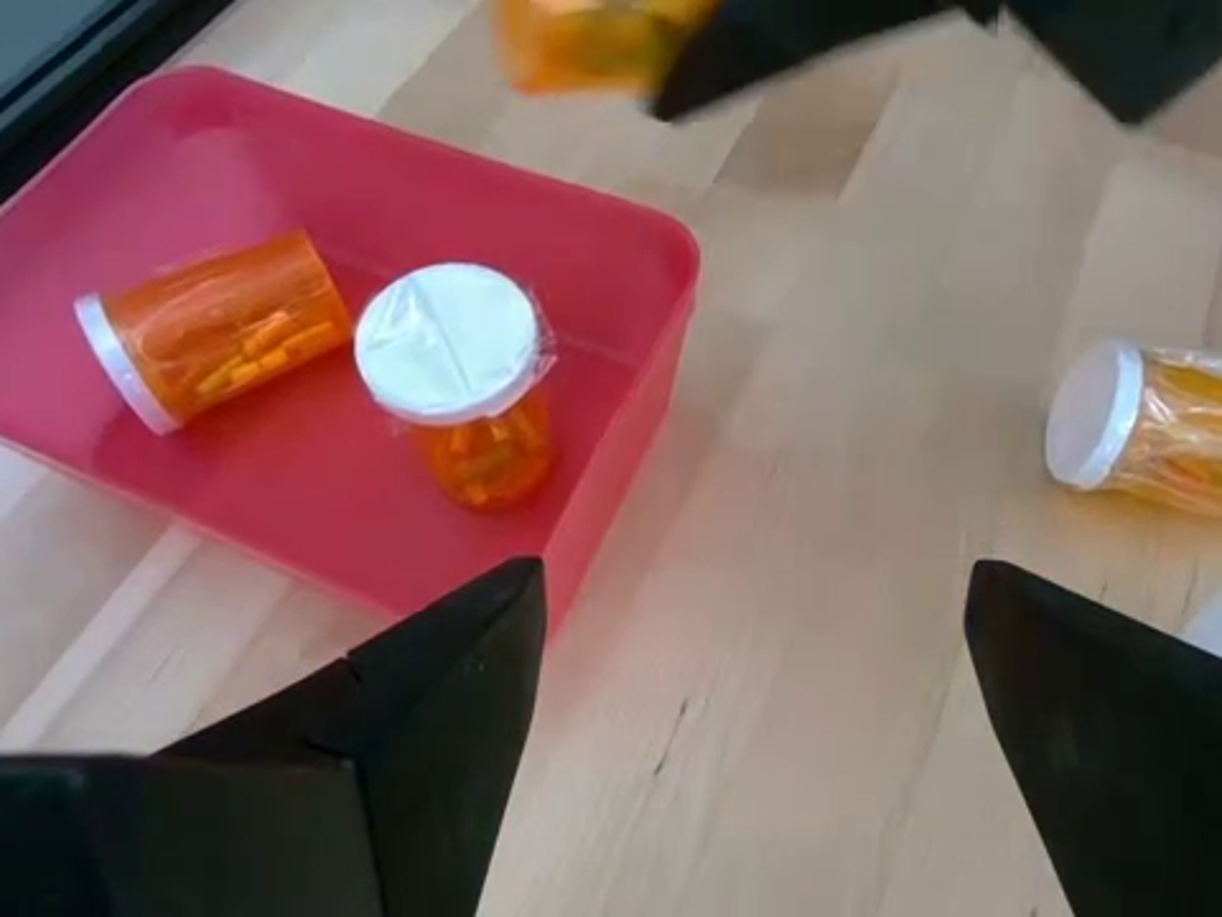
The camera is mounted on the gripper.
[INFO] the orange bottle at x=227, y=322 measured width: 3.9 cm
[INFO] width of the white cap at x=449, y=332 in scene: 4.5 cm
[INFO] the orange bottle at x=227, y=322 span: 6.7 cm
